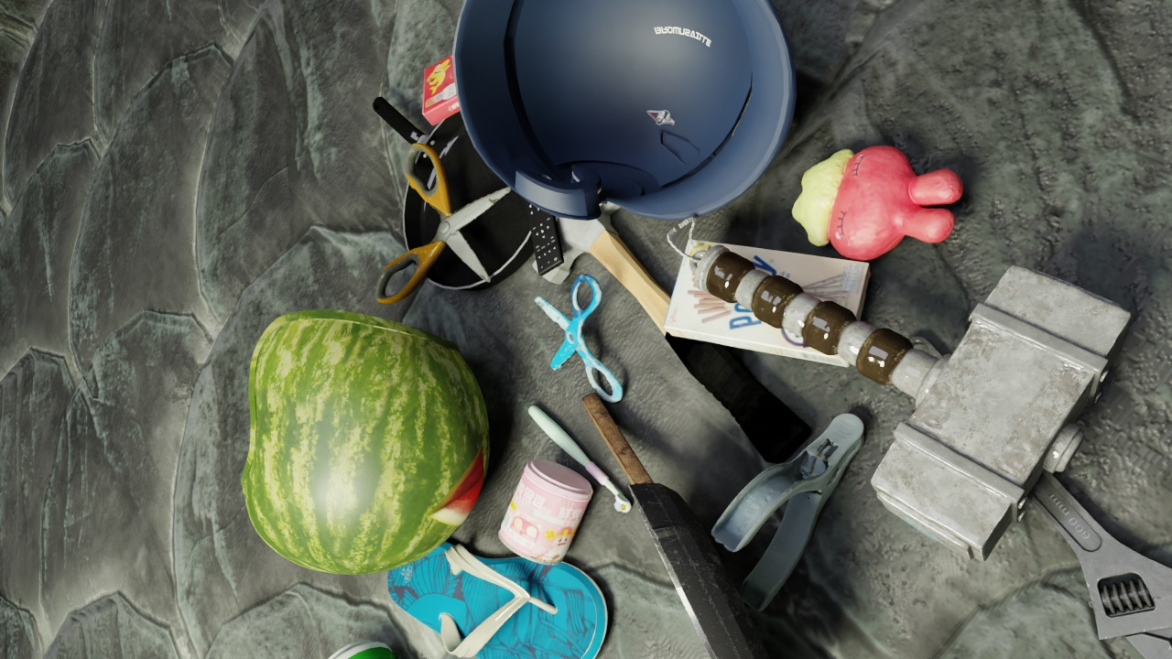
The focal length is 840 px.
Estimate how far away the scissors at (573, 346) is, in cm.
79.4
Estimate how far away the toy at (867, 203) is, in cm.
65.1
